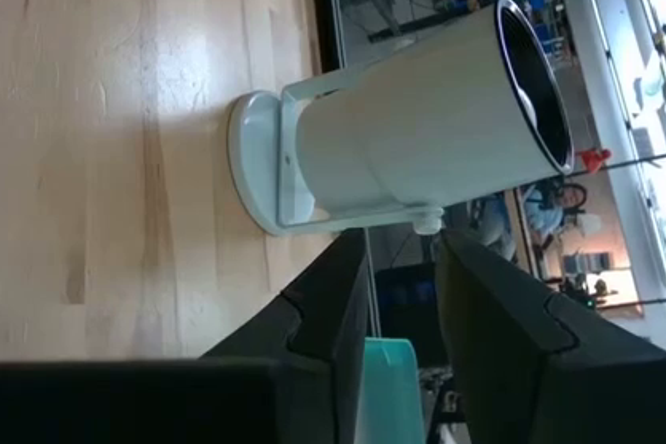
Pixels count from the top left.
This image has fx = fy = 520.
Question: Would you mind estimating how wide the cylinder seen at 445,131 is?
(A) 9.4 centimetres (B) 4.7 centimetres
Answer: A

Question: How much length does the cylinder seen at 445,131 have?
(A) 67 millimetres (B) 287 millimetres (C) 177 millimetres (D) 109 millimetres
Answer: C

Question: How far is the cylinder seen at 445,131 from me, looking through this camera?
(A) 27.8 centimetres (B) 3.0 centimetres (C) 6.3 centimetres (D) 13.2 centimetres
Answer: A

